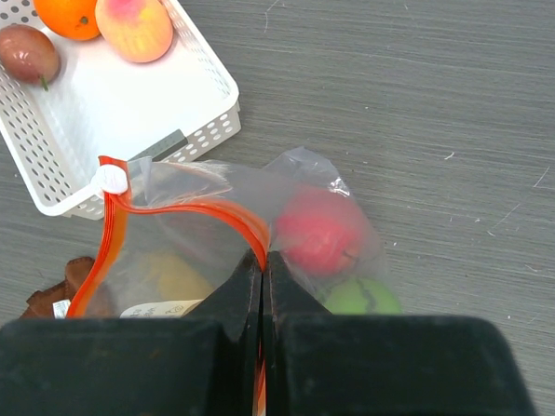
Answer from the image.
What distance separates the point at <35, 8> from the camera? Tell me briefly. Roughly 401 mm.
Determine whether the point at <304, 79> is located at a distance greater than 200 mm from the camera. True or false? true
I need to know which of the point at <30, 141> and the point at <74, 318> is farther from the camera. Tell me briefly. The point at <30, 141> is farther.
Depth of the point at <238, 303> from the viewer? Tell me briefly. It's roughly 90 mm from the lens.
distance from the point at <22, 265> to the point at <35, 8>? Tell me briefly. That's roughly 286 mm.
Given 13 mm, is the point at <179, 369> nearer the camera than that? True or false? false
